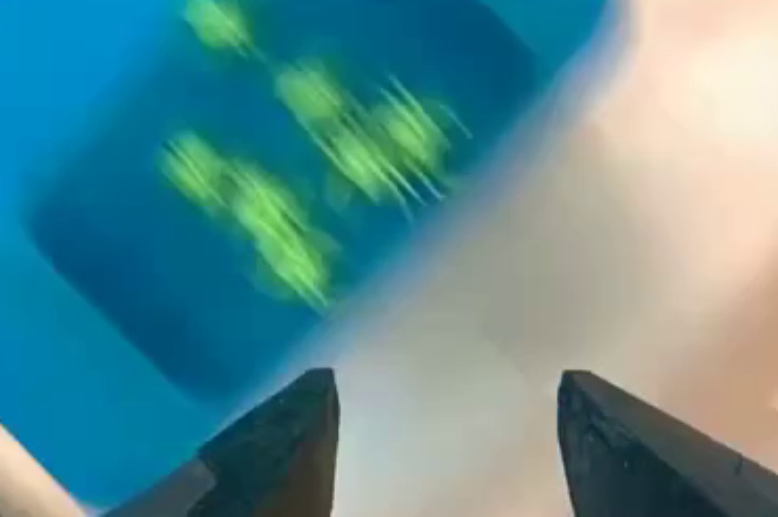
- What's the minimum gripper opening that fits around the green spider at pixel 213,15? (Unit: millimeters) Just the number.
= 16
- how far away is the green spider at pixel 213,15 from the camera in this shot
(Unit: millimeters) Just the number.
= 225
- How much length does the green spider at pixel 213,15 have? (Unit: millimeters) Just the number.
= 24
